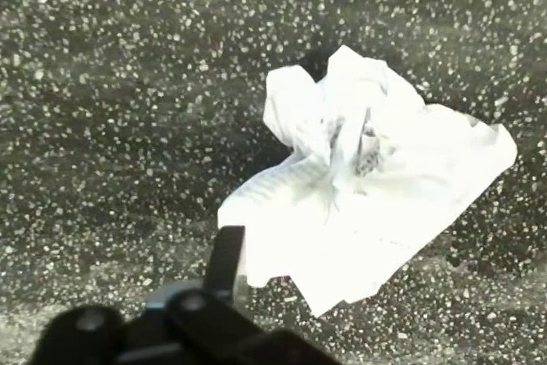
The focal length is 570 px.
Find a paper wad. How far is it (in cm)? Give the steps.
Location: (368, 193)
Endpoints: (298, 290), (409, 83)
Size in pixels = √((409 − 298)² + (290 − 83)²) = 235 px
True size ≈ 9.5 cm
Depth = focal length × true size ÷ size in pixels = 570 × 9.5 ÷ 235 = 23.0 cm
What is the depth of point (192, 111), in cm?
24.4
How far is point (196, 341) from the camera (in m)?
0.103
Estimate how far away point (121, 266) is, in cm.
28.6
